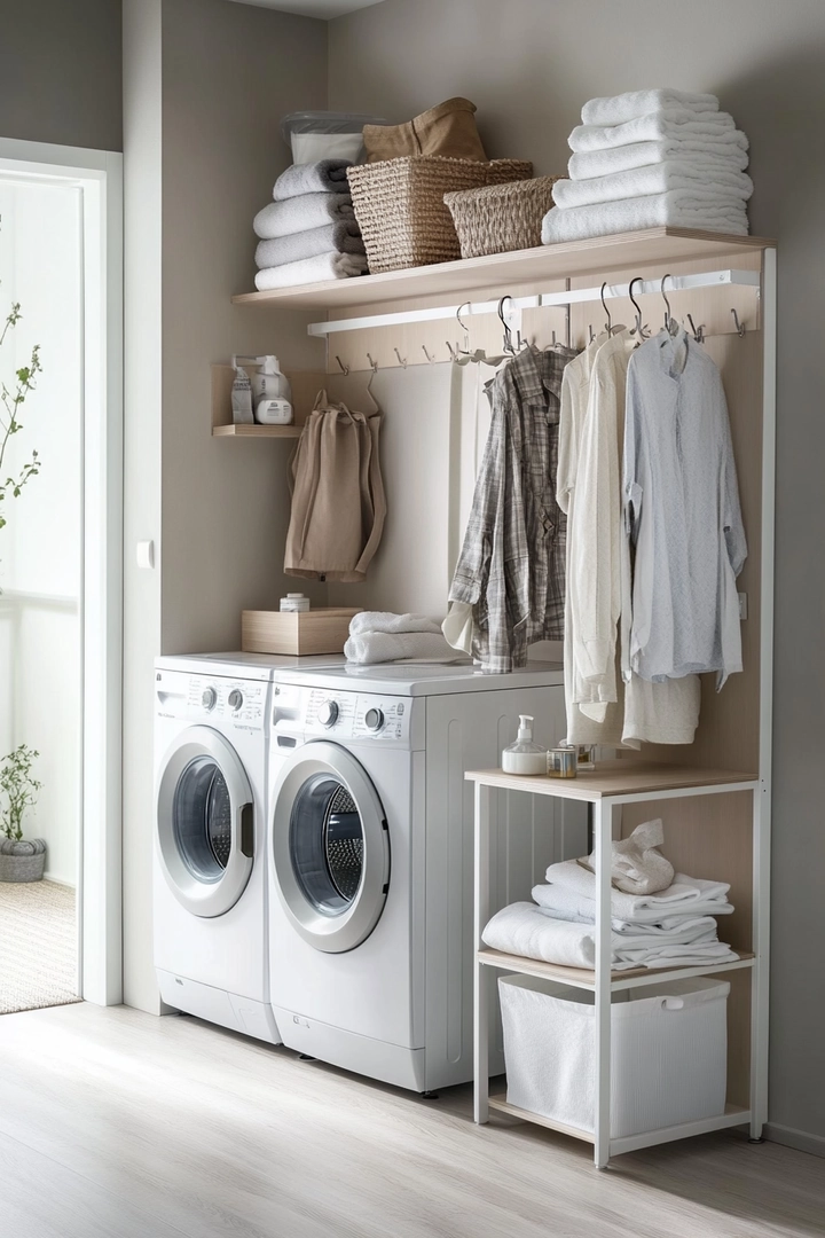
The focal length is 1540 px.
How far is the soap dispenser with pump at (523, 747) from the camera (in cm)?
319.2
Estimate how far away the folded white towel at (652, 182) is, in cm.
306.1
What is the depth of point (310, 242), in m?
3.920
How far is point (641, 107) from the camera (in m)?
3.045
